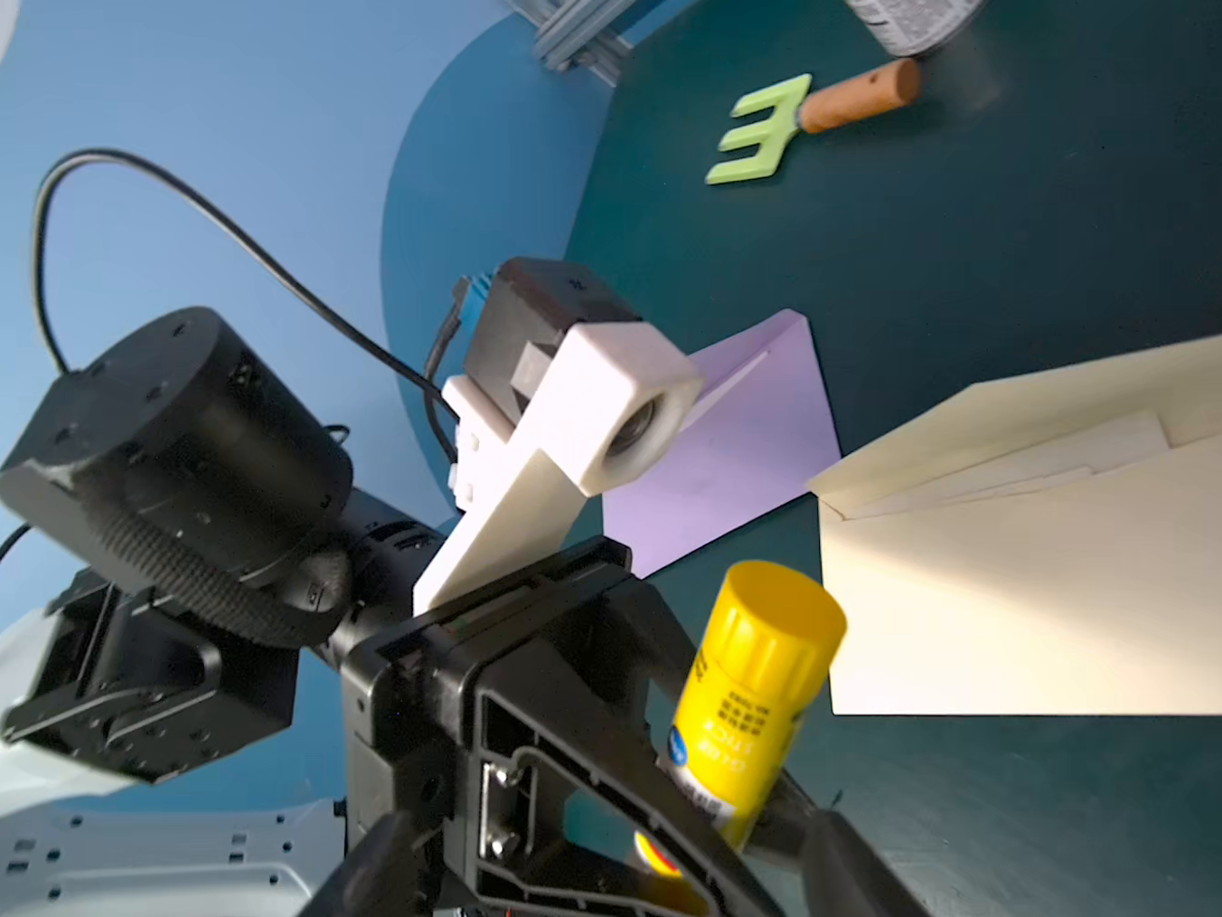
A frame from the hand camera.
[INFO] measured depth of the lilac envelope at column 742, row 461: 40.4 cm
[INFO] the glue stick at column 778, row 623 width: 2.2 cm
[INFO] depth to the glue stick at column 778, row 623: 11.2 cm
